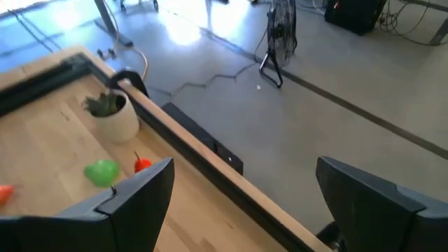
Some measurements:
the small white plant pot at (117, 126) sideways correction:
left by 22 cm
camera-to-green fruit distance:
39 cm
planar gripper move to the green fruit:
left by 23 cm, then down by 16 cm
gripper approach offset of the small potted plant:
31 cm
the small potted plant lateral displacement from the jaws:
left by 23 cm
axial distance tip to the small white plant pot:
30 cm
